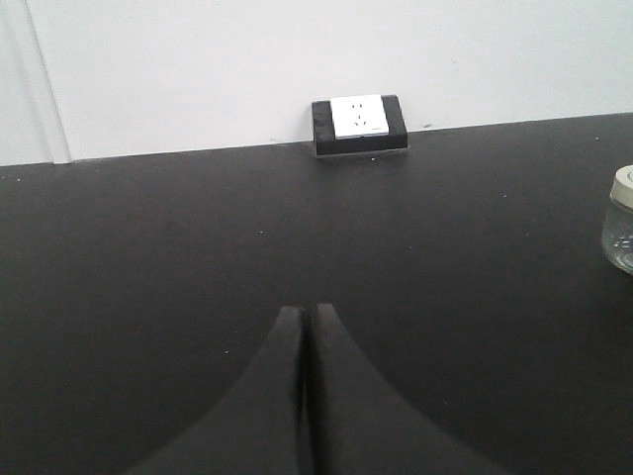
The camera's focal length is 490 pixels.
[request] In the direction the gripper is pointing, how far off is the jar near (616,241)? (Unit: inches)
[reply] 10.7 in
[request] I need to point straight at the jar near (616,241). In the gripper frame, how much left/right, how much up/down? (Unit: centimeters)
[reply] right: 26.7 cm, down: 10.4 cm
